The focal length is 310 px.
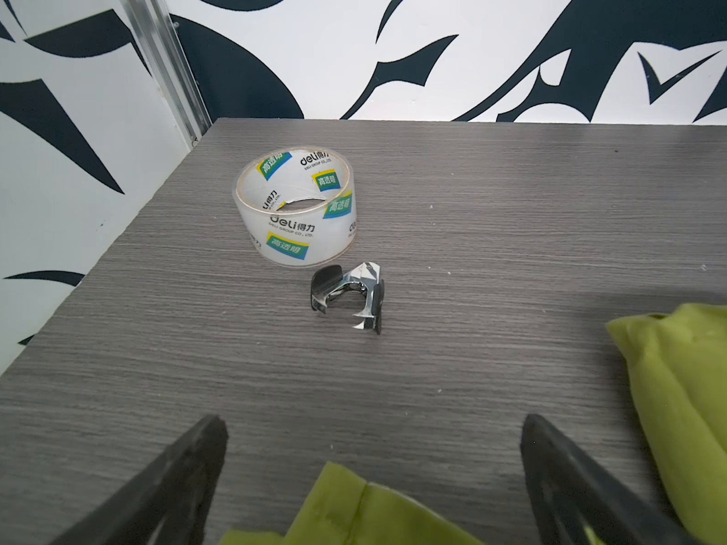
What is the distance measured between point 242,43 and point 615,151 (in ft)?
1.464

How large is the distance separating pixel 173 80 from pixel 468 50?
1.204ft

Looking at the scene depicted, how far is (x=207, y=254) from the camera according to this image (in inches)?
9.95

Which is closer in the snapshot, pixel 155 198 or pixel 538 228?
pixel 538 228

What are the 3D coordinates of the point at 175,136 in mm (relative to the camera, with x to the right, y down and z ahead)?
(-257, -176, 415)

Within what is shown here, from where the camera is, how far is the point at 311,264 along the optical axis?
0.772 ft

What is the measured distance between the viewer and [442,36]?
342 millimetres

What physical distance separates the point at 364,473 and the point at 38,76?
1.279 ft

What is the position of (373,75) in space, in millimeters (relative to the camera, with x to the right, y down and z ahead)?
(13, -235, 377)

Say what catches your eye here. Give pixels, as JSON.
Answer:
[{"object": "round clear tape roll", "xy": [294, 207]}]

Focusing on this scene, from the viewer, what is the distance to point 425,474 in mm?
152

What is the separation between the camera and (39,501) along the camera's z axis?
155 mm

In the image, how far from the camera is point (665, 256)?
22.7 centimetres

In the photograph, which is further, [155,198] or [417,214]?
[155,198]

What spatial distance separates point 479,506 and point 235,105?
48.4cm

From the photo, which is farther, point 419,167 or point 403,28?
point 403,28

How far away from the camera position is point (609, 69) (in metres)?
0.347

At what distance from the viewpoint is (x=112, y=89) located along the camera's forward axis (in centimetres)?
32.5
